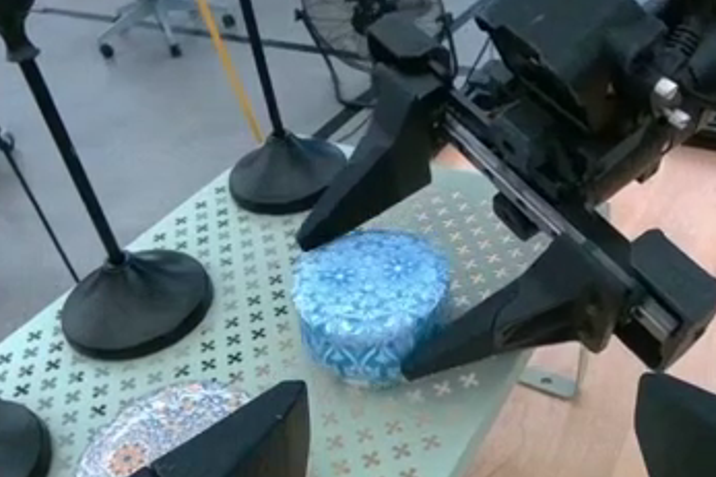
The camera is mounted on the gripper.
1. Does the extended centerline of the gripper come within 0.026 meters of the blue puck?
No.
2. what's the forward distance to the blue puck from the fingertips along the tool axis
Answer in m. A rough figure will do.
0.13 meters.
